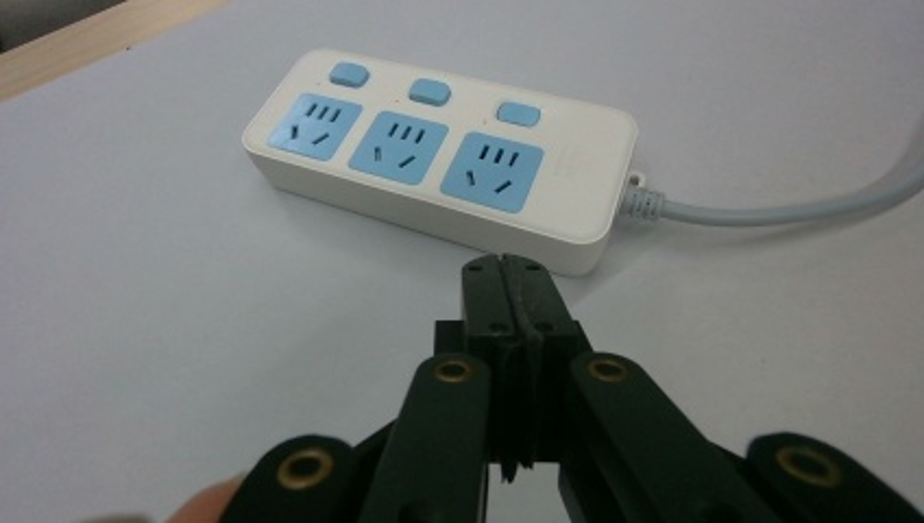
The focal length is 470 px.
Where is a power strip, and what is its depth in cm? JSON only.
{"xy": [480, 162], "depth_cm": 19.6}
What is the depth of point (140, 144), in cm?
25.9
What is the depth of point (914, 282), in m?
0.188
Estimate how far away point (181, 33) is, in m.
0.305
